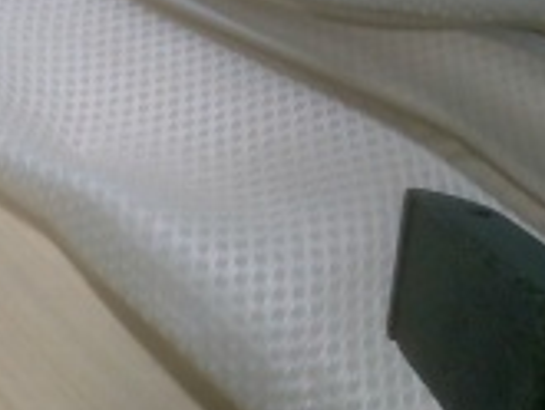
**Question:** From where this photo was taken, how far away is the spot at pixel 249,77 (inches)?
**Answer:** 7.6 in

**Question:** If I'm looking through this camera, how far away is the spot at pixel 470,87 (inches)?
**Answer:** 7.6 in

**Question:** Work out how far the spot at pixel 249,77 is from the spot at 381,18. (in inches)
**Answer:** 1.4 in

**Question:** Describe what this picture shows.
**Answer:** A blurry close-up shows white, mesh-textured fabric with folds lying on a pale surface, with a dark gripper finger at the lower right.

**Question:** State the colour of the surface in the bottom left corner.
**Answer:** Light beige

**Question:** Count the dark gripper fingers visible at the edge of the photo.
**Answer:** There is one dark gripper finger visible.

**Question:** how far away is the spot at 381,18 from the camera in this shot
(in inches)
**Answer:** 7.5 in

